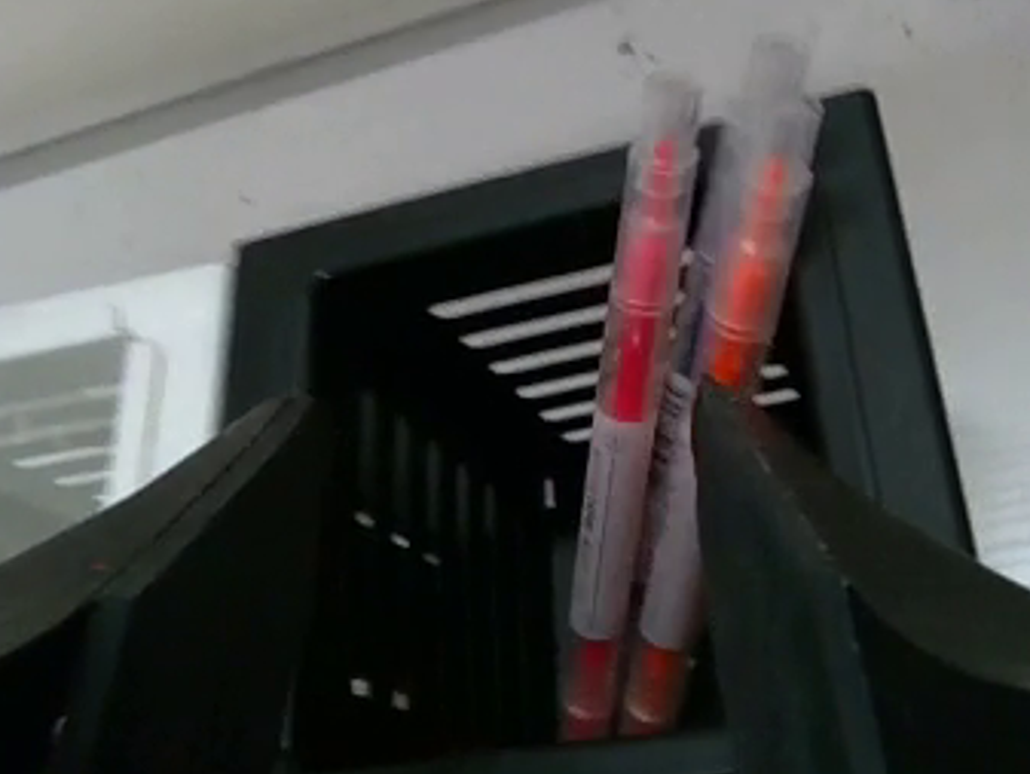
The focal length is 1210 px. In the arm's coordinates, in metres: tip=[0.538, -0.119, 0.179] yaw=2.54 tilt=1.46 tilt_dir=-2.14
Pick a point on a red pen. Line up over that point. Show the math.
Red pen: at (661, 160)
Going straight down, the gripper lands at: (584, 501)
Error right in the picture ≈ 0.021 m
Error up in the picture ≈ 0.034 m
Picture right, in the arm's axes = (cos(yaw), sin(yaw)) = (cos(2.54), sin(2.54)) = (-0.824, 0.566)
Picture up, in the arm's axes = (-sin(yaw), cos(yaw)) = (-0.566, -0.824)
Move = error right * picture right + error up * picture up = 0.021 * (-0.824, 0.566) + 0.034 * (-0.566, -0.824) = (-0.037, -0.016) m
New position = tip + move = (0.538, -0.119) + (-0.037, -0.016) = (0.501, -0.135) m
Length of the move = sqrt((-0.037)^2 + (-0.016)^2) = 0.040 m
Lined up already (within 0.02 m)? 0.040 >= 0.02, so no
